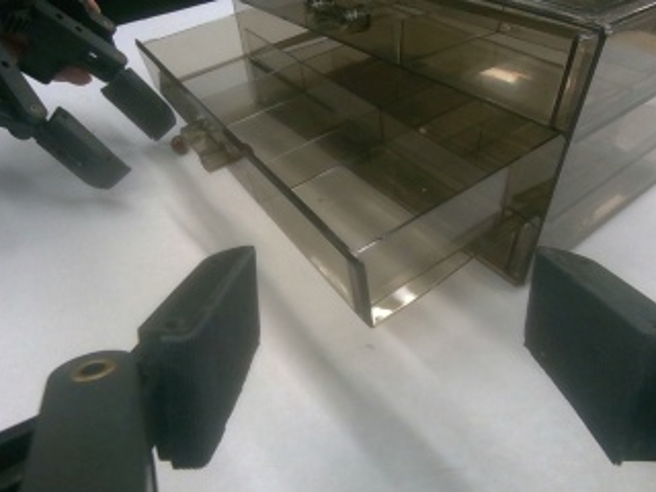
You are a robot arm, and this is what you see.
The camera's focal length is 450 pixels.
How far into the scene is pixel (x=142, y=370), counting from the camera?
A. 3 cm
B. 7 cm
B.
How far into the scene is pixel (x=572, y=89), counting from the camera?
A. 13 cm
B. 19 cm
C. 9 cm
A.
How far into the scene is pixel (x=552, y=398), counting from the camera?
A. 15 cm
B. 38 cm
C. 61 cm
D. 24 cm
A.
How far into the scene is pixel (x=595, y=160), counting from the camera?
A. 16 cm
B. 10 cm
A.
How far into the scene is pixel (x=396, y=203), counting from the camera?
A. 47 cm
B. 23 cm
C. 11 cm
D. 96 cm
B.
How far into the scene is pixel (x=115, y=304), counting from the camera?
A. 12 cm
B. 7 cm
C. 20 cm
C.
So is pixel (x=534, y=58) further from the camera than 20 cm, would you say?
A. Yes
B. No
B.
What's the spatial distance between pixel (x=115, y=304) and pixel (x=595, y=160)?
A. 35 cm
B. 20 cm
B.
